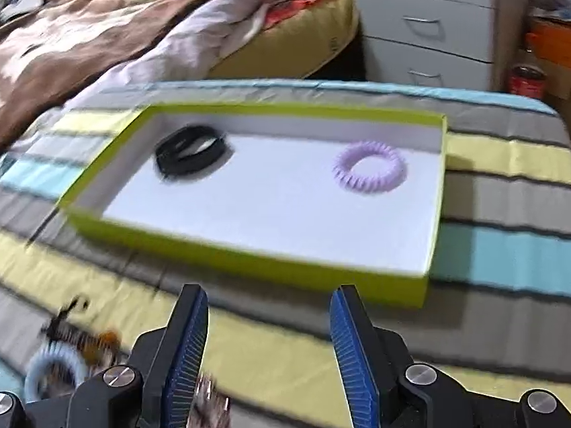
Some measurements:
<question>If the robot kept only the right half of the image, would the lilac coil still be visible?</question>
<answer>yes</answer>
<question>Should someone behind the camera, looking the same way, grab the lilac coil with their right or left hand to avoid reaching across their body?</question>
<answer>right</answer>
